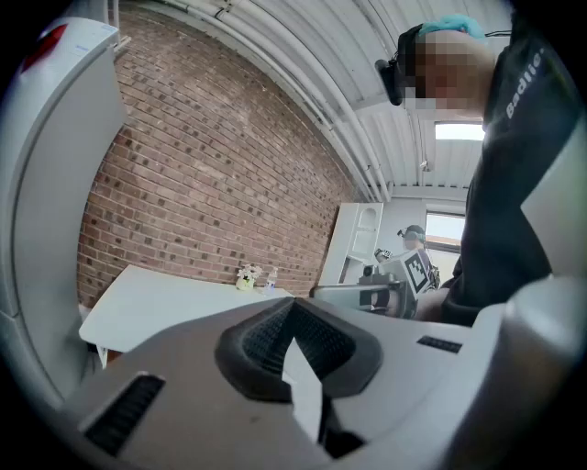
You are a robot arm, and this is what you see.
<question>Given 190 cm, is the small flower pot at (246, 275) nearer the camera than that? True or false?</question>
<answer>True.</answer>
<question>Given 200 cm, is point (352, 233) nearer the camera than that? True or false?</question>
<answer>True.</answer>
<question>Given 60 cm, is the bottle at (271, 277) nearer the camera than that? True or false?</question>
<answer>False.</answer>
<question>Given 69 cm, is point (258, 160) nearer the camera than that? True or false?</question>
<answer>False.</answer>
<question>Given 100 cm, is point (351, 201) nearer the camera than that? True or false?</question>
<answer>False.</answer>
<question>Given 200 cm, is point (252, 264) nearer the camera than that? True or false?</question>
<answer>True.</answer>
